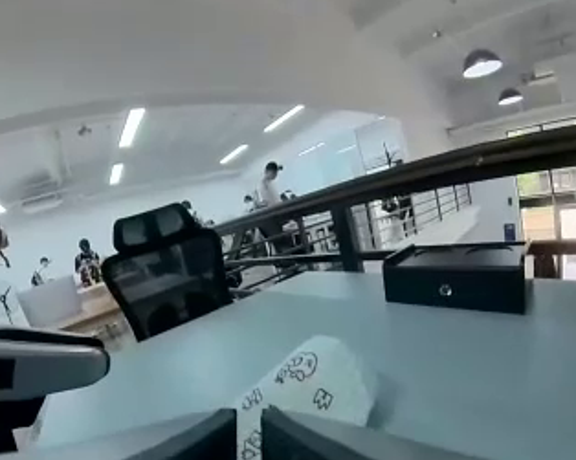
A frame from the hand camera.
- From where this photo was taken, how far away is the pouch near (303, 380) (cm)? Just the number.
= 24
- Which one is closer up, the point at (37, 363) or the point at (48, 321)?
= point at (37, 363)
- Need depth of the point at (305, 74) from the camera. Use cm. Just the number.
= 320
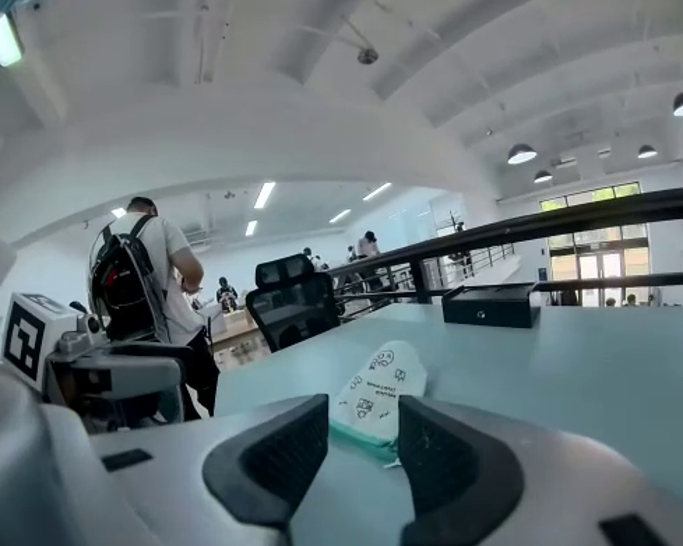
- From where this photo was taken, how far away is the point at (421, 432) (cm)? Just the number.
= 8
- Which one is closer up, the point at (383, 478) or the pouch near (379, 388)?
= point at (383, 478)
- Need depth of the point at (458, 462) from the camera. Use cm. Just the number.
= 5
